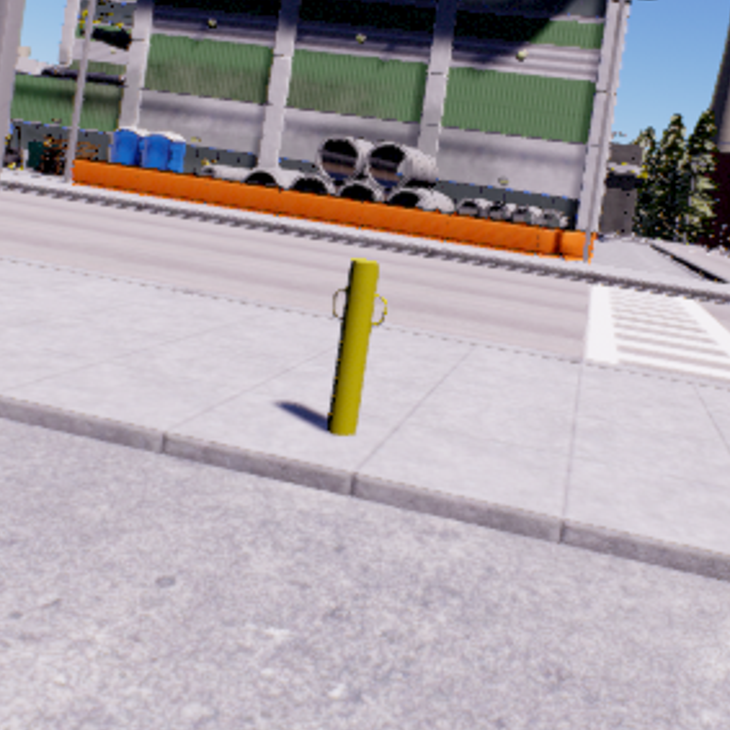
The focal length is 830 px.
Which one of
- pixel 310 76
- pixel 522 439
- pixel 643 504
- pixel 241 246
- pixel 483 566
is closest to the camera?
pixel 483 566

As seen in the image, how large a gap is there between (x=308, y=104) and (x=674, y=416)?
116 feet

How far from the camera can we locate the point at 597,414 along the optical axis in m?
7.39

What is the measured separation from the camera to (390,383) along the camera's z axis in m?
7.53

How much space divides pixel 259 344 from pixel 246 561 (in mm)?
4292

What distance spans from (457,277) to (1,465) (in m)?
16.2

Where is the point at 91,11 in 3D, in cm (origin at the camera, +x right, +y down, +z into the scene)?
(-1113, -1444, 3226)

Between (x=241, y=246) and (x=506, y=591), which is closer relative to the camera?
(x=506, y=591)

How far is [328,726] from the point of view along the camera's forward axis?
319cm

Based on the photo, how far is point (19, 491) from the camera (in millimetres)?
4745

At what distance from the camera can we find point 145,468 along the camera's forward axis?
5279 mm

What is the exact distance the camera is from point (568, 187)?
121 feet

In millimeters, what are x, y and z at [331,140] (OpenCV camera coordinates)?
(-1368, -9432, 33398)

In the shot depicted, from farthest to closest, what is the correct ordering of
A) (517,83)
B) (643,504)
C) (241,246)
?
1. (517,83)
2. (241,246)
3. (643,504)

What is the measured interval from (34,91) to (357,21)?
60.0 feet

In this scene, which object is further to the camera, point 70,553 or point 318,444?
point 318,444

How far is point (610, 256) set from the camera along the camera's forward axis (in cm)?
4073

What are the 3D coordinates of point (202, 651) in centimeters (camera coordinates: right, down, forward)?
(-61, 105, 353)

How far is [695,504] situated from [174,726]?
359cm

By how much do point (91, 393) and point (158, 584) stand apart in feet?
8.08

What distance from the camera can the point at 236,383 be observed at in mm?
6859

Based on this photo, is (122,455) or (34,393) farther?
(34,393)

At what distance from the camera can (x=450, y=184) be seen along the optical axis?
127ft
